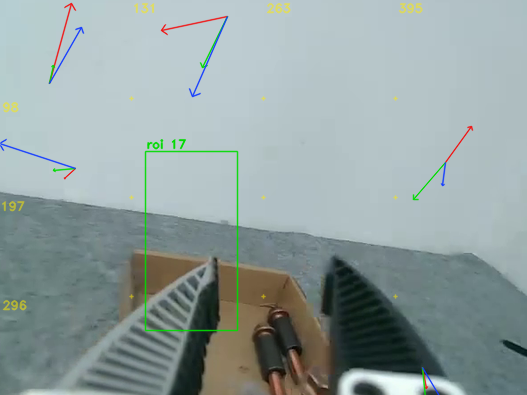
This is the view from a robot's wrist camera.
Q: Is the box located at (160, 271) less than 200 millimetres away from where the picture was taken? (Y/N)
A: N
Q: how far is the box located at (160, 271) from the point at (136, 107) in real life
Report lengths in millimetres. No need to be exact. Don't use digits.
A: one hundred seventy-six millimetres
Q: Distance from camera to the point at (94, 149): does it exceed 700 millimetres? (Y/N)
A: N
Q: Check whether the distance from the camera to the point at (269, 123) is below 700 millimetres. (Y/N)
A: Y
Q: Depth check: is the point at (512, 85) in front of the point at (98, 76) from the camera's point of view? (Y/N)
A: N
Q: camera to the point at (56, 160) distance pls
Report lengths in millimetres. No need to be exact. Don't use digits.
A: four hundred ten millimetres
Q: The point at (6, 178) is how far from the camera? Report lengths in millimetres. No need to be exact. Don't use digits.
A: four hundred four millimetres
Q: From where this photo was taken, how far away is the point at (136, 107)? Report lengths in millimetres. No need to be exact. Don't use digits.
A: four hundred five millimetres
